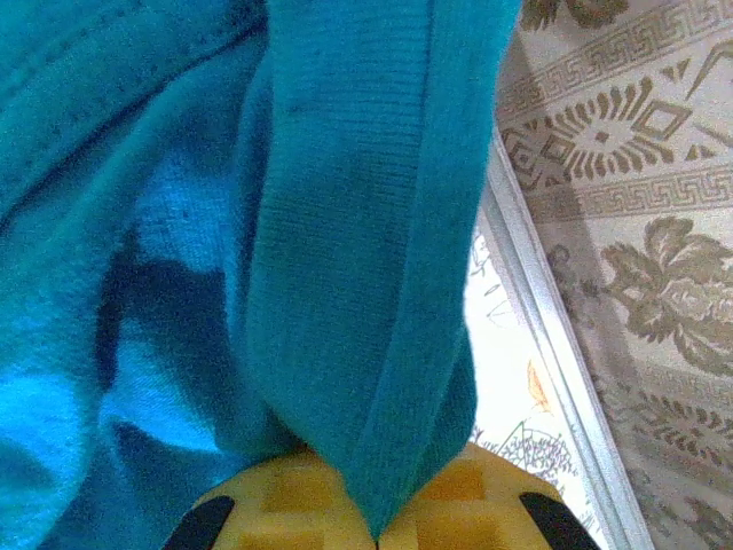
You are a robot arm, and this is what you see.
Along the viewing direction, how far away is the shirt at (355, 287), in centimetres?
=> 7.4 cm
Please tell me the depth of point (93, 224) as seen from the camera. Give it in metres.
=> 0.080 m
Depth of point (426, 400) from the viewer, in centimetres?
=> 6.3 cm
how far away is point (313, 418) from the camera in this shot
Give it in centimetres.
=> 7.4 cm
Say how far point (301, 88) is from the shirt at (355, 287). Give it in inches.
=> 1.4 in
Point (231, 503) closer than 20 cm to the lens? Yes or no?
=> yes
